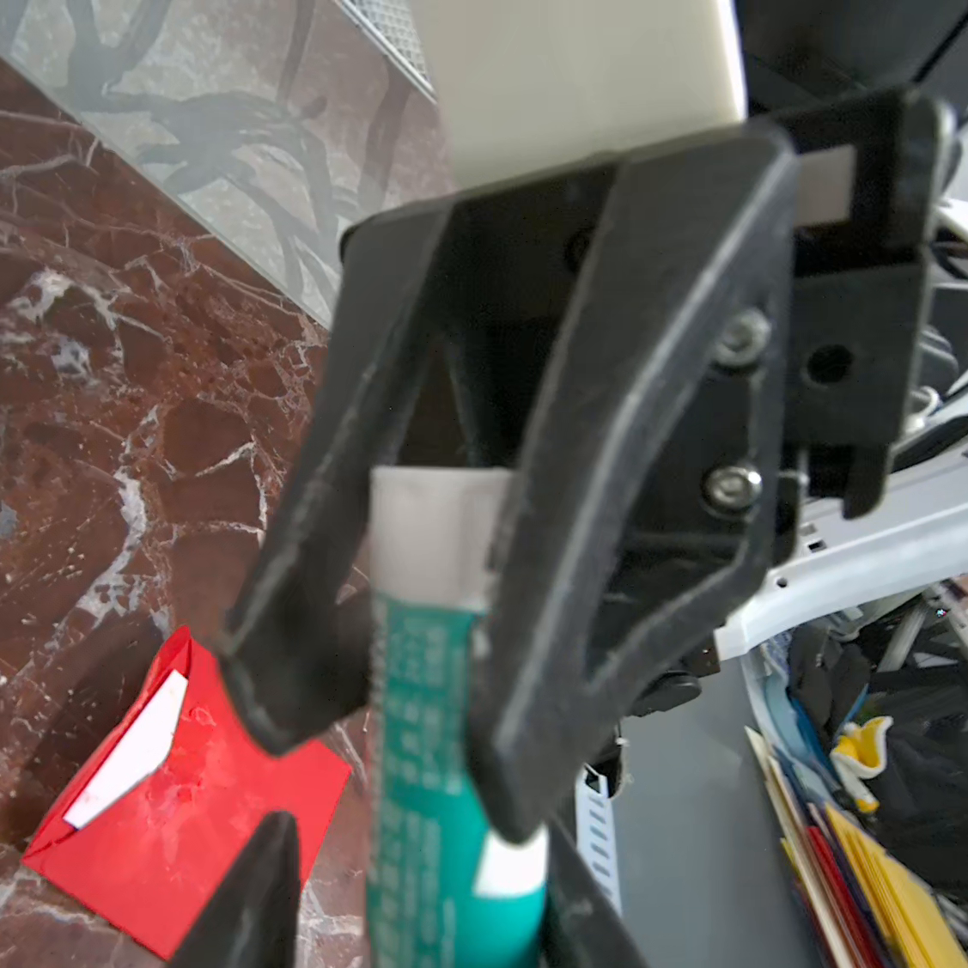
To center on the red envelope, the arm must translate left.
Measured in the wrist cam image, the red envelope's vertical distance from the end effector's aim line is 14 cm down.
By my estimate, the red envelope is 24 cm from the camera.
